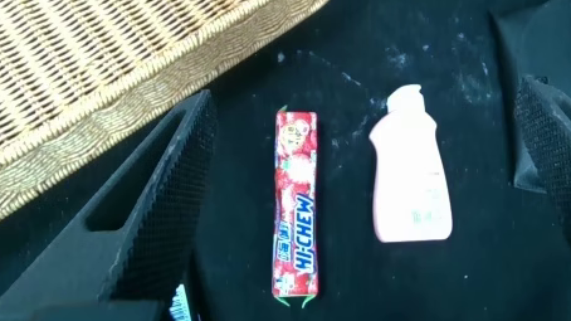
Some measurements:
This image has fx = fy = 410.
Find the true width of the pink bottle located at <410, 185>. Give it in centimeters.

Roughly 4.7 centimeters

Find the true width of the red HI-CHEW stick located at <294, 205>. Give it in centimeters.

Roughly 2.7 centimeters

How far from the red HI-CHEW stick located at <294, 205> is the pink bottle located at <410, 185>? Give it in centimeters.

Roughly 8.1 centimeters

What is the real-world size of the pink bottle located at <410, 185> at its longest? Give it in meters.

Roughly 0.116 meters

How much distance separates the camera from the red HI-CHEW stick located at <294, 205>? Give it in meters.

Roughly 0.277 meters

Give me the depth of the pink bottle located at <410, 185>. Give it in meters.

Roughly 0.283 meters

